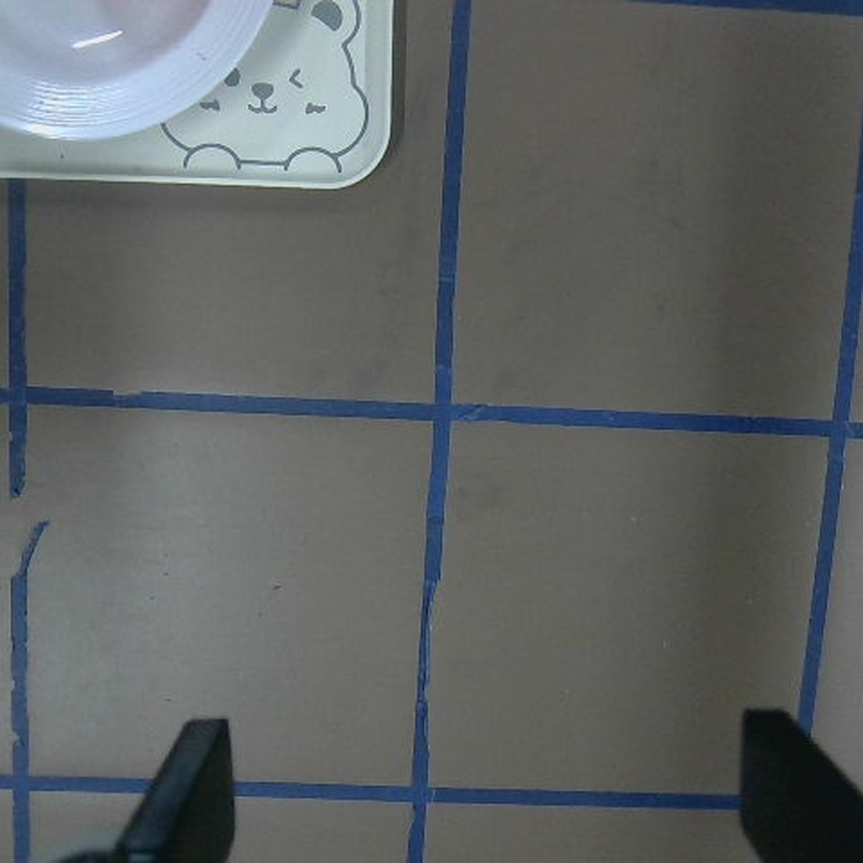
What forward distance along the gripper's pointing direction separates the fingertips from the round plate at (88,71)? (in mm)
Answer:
315
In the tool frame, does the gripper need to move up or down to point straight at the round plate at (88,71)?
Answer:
up
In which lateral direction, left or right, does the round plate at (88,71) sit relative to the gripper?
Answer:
left
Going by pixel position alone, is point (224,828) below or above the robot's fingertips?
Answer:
below
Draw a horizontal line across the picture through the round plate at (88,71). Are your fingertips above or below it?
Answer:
below
